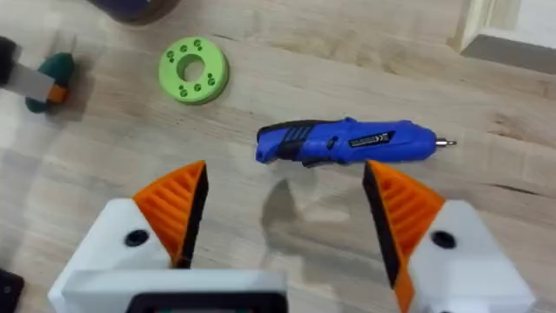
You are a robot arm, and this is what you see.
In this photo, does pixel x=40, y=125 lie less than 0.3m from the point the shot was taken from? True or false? false
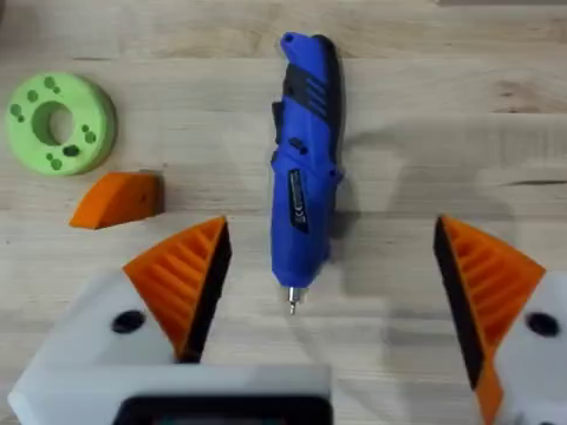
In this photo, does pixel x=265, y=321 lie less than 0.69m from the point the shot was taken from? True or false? true
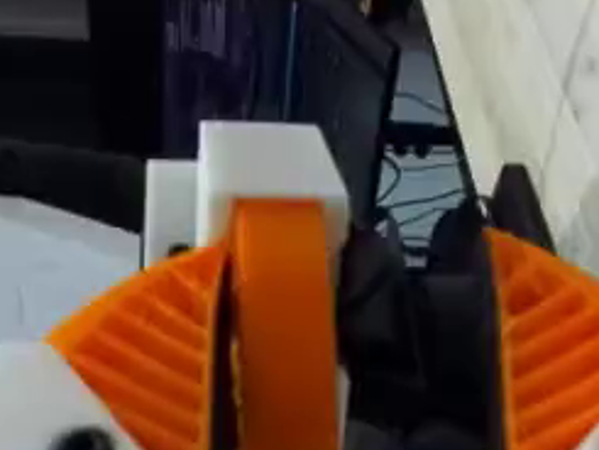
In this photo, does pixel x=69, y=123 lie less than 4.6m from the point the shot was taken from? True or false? true
